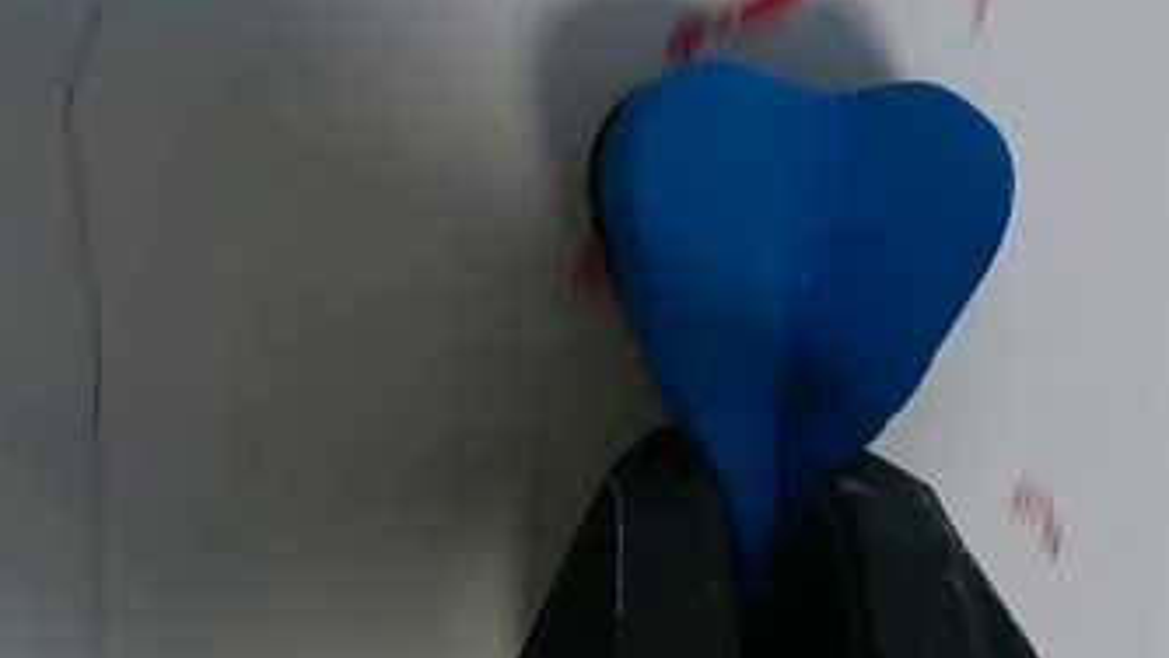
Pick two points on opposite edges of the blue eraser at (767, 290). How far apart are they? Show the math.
True size ≈ 3.3 cm
Endpoints: (593, 183), (915, 381)
Size in pixels = sqrt((915 - 593)^2 + (381 - 183)^2) = 378 px
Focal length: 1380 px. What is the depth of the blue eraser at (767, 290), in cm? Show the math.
Depth = focal length * true size / size in pixels = 1380 * 3.3 / 378 = 12.0 cm
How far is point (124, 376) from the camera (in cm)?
10.8
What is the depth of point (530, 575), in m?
0.136
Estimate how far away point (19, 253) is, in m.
0.101
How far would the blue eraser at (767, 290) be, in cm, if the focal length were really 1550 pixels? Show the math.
Depth = focal length * true size / size in pixels = 1550 * 3.3 / 378 = 13.5 cm
